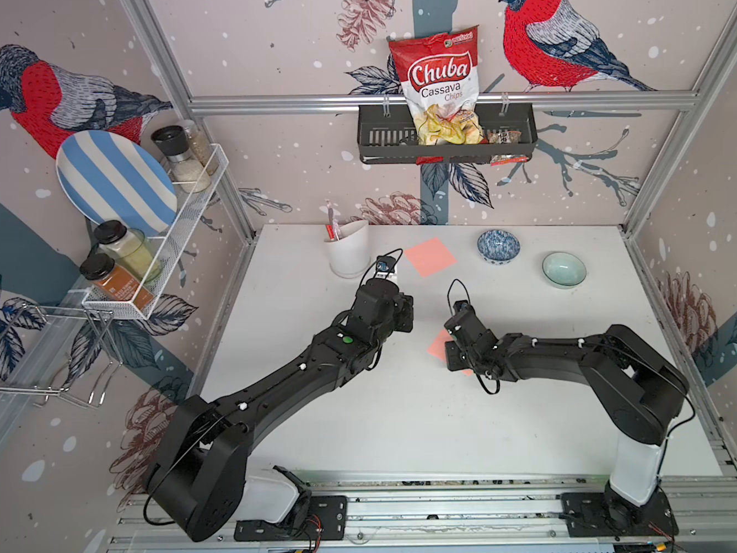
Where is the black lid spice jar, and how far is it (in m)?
(191, 175), 0.849 m
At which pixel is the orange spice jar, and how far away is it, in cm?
(120, 283), 63.4 cm
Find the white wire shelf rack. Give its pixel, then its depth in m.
(134, 287), 0.645 m
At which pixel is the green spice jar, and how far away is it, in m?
(128, 249), 0.656 m
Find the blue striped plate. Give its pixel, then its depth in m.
(134, 190), 0.752 m
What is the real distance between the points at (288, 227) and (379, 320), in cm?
71.9
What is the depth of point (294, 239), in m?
1.23
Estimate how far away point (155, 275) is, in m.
0.71
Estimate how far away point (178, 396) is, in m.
0.93
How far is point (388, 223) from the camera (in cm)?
126.7
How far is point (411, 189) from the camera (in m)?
1.19
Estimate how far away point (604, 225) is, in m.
1.26
